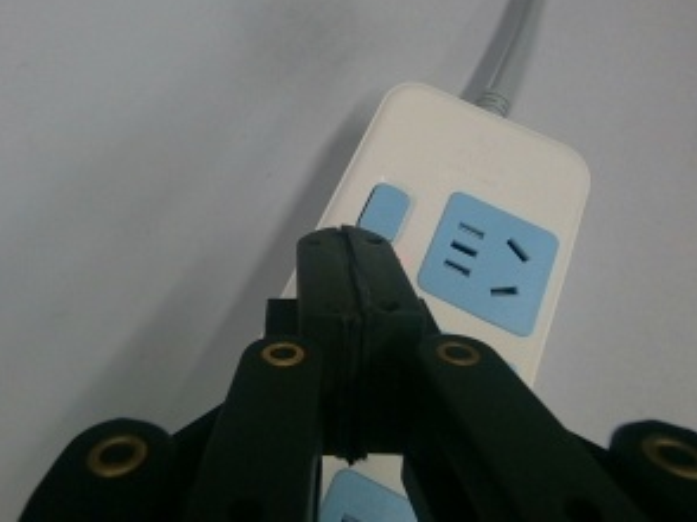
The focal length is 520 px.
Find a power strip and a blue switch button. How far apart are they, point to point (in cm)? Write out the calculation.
Power strip: at (463, 186), depth: about 15.6 cm
Blue switch button: at (387, 207), depth: about 15.3 cm
Difference across the image: about 2.5 cm
Depth difference = 15.6 - 15.3 = 0.3 cm
Total distance = sqrt(difference across the image^2 + depth difference^2) = sqrt(2.5^2 + 0.3^2) = 2.5 cm
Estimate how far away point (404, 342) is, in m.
0.08
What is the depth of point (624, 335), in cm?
17.2
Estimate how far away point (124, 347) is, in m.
0.16
